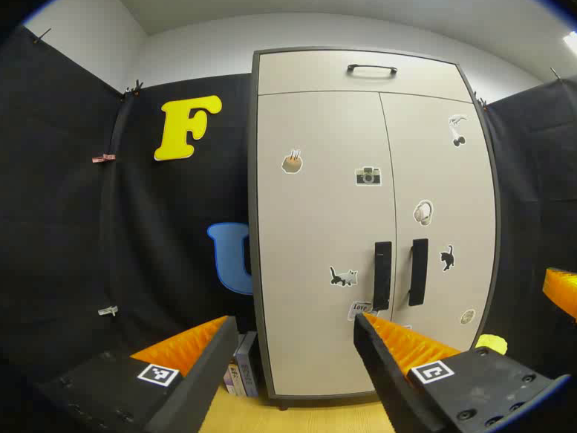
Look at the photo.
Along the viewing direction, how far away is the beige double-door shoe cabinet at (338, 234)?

0.422 meters

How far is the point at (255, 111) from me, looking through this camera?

0.436 meters

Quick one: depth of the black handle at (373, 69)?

0.418 meters

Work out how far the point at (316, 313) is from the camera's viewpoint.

0.428 meters

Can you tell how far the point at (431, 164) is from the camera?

0.395 meters

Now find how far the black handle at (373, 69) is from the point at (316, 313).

0.609 meters

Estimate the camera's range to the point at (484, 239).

0.361 meters

